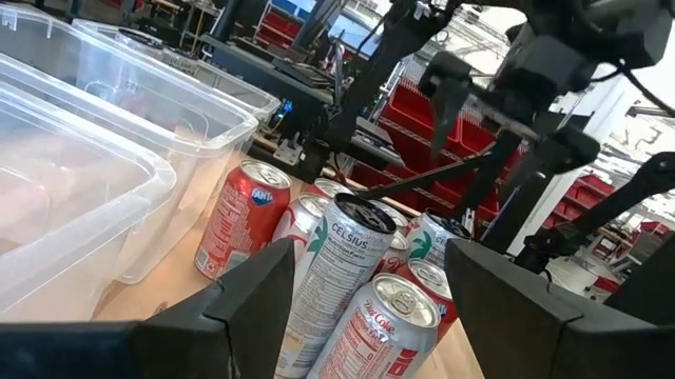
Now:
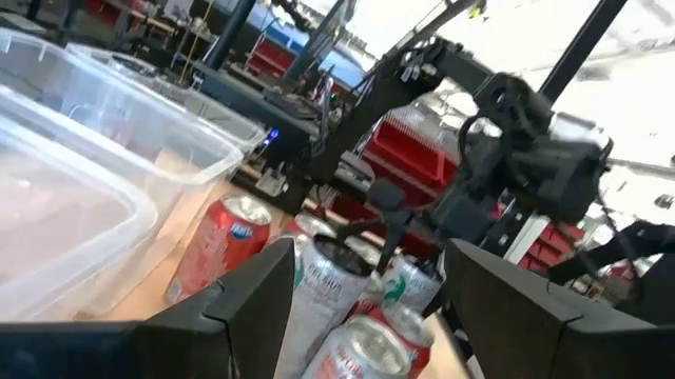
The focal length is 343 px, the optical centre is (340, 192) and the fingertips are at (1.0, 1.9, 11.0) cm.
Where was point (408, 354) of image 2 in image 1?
[437, 308]
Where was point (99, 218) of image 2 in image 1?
[121, 185]
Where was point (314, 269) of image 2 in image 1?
[338, 227]
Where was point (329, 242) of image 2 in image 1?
[351, 203]
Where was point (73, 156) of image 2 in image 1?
[93, 127]
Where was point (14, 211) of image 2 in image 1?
[39, 184]
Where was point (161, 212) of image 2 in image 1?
[181, 177]
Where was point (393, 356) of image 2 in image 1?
[423, 309]
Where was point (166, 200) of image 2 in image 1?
[185, 167]
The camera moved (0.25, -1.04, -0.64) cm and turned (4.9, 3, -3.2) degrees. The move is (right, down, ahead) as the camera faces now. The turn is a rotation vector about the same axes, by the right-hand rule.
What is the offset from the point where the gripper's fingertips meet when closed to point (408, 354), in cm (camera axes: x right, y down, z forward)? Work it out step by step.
In image 1: (437, 308)
Lens distortion: small
Corrected for the turn = (437, 308) rotated by (-4.9, -3, 3.2) degrees = (413, 345)
Shift in y = 345 - 354 = -9 px, too small to triangulate
Depth ≈ 25.2 cm
Right of the camera = (x - centre x) * depth / focal length = (408 - 340) * 25.2 / 343 = 5.0 cm
Down from the camera = (y - centre y) * depth / focal length = (354 - 192) * 25.2 / 343 = 11.9 cm
From the fingertips = (right, down, depth) - fingertips = (5.0, 11.9, 25.2) - (1.0, 1.9, 11.0) = (4.0, 10.0, 14.2) cm
If I closed now, would that point be between the fingertips? no
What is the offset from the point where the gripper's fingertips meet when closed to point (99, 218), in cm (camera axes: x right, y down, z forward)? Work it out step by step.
In image 1: (121, 185)
Lens distortion: small, but the shift is too small to rely on once the turn is undone
Depth ≈ 19.9 cm
Right of the camera ≈ -14.2 cm
Down from the camera ≈ 1.5 cm
From the fingertips = (right, down, depth) - fingertips = (-14.2, 1.5, 19.9) - (1.0, 1.9, 11.0) = (-15.2, -0.4, 8.9) cm
If I closed now, would that point be between the fingertips? no
